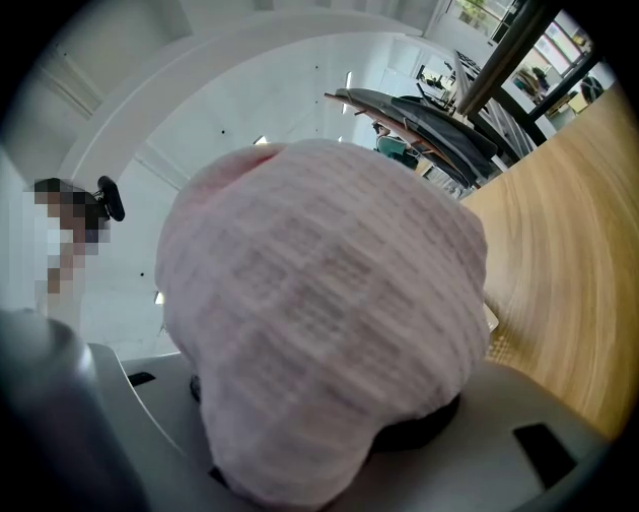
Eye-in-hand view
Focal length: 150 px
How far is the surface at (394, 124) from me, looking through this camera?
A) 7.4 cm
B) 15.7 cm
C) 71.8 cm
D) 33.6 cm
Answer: C
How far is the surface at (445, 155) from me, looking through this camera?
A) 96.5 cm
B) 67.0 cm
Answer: B
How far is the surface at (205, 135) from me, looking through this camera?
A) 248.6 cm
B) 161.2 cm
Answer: B
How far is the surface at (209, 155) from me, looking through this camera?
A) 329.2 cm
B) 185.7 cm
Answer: B
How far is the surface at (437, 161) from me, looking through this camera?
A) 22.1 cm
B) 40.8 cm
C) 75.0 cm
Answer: C
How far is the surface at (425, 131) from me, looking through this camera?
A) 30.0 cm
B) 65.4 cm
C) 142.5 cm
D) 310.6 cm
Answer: B
